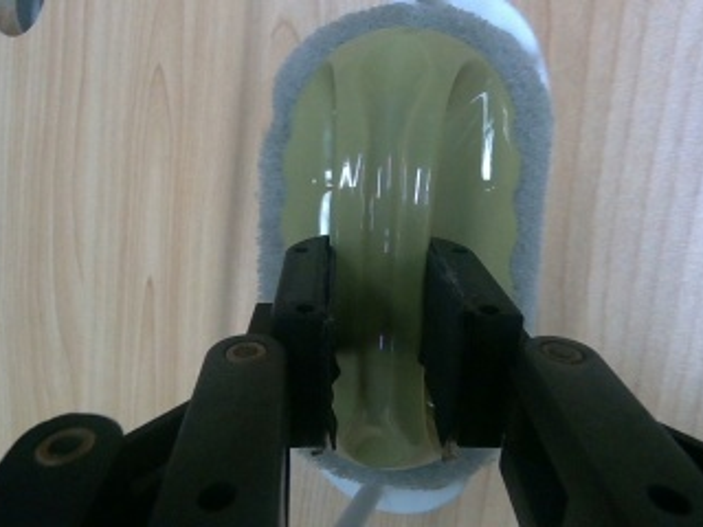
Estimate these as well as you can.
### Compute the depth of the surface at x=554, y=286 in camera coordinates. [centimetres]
16.2 cm

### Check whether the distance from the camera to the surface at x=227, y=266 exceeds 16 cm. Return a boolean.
True

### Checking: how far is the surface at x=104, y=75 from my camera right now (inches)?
8.8 in

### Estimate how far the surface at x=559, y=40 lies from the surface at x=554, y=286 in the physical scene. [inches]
3.1 in

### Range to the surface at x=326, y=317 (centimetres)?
7.7 cm

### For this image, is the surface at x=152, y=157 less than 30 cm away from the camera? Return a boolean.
True

